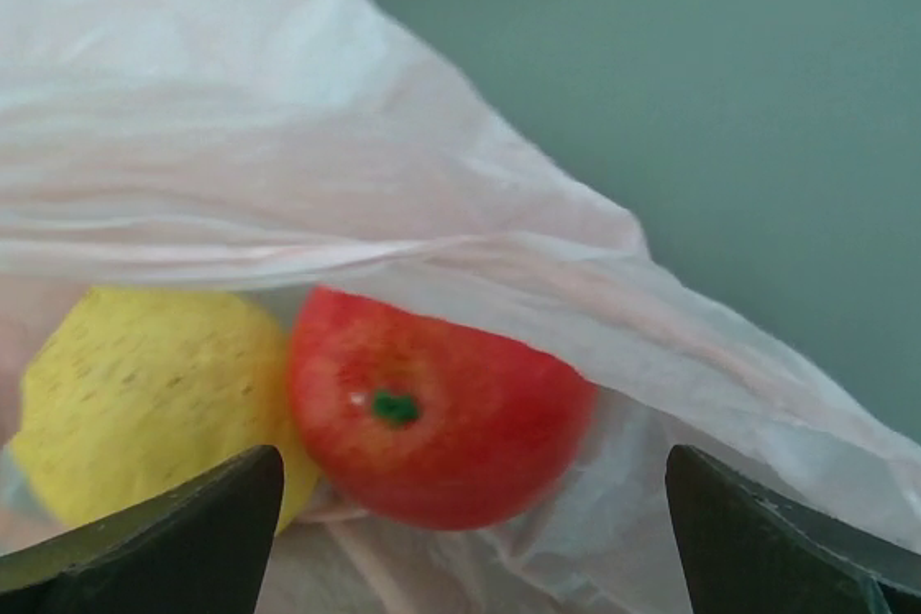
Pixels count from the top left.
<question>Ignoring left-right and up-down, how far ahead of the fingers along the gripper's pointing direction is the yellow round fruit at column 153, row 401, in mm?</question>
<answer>9 millimetres from the fingertips.</answer>
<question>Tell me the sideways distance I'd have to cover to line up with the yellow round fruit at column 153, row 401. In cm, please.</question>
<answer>Best guess: 7.3 centimetres to the left.</answer>
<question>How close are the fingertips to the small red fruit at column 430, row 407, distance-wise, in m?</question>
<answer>Close to 0.016 metres.</answer>
